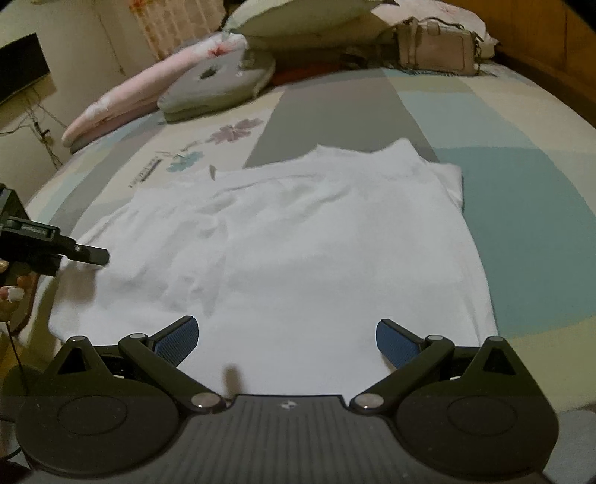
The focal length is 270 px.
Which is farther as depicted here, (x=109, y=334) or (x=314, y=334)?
(x=109, y=334)

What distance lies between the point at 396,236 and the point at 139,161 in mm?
550

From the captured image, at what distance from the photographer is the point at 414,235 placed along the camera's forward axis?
184 millimetres

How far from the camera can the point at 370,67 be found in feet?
1.894

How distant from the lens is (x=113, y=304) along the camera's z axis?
0.228 metres

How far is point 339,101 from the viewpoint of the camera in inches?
17.48

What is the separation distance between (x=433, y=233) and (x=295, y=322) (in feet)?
0.379

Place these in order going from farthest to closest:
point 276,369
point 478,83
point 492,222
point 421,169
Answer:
point 478,83 → point 421,169 → point 492,222 → point 276,369

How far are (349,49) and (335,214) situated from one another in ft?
2.362

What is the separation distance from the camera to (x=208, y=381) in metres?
0.163

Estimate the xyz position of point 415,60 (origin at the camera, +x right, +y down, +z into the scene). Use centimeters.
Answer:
(31.9, -49.3, 51.3)

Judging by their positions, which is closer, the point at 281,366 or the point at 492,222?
the point at 281,366

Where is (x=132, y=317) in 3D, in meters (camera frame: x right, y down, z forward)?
(-0.137, 0.054, 0.212)

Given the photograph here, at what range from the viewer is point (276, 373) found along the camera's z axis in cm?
15.6

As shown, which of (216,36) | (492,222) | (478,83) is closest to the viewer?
(492,222)

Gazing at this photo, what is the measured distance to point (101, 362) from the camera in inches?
2.50

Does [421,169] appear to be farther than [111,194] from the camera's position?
No

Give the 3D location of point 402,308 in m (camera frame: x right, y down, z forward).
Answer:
(0.069, 0.031, 0.156)

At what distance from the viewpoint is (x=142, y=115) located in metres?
0.907

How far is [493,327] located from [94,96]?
8.932ft

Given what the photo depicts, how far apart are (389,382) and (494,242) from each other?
18.5 cm

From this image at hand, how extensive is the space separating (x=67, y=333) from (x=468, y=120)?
58.8 centimetres

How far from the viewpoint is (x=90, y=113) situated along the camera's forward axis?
0.896 m
